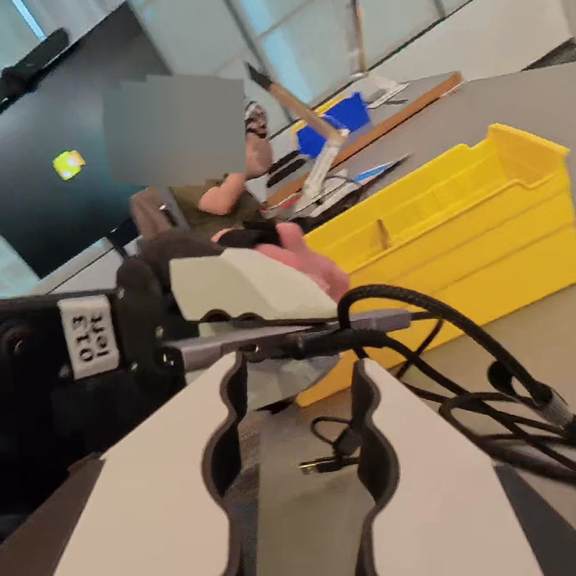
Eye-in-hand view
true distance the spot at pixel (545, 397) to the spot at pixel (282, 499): 248 millimeters
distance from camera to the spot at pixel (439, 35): 5008 millimeters
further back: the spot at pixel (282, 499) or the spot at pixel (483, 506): the spot at pixel (282, 499)
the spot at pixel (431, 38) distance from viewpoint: 5008 millimeters
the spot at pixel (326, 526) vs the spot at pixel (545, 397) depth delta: 139 millimeters
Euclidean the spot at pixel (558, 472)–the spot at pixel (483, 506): 209 millimeters
